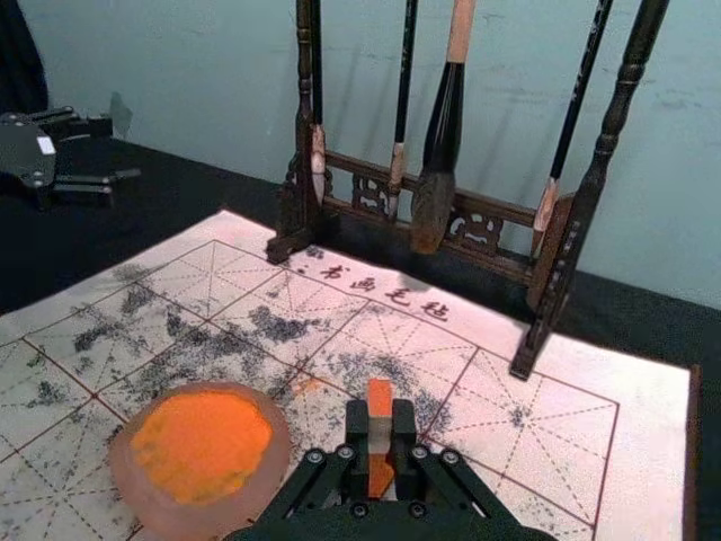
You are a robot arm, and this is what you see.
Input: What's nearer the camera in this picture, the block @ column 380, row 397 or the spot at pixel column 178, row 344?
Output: The block @ column 380, row 397.
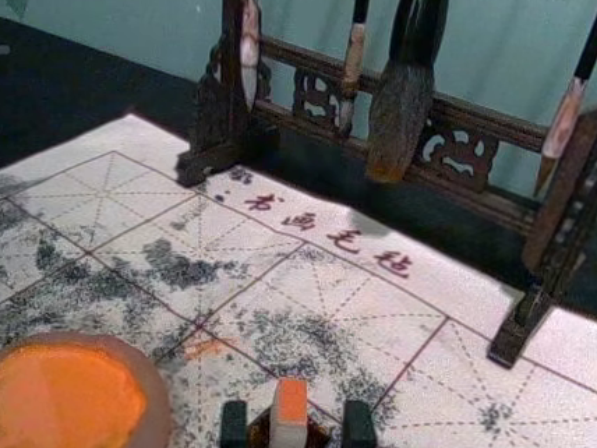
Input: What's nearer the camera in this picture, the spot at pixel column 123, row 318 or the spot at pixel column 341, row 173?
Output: The spot at pixel column 123, row 318.
